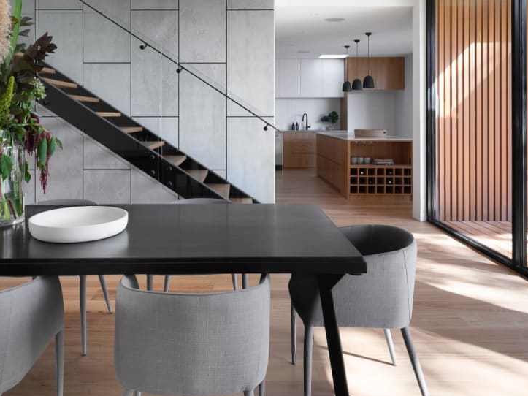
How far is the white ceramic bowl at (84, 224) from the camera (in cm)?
193.8
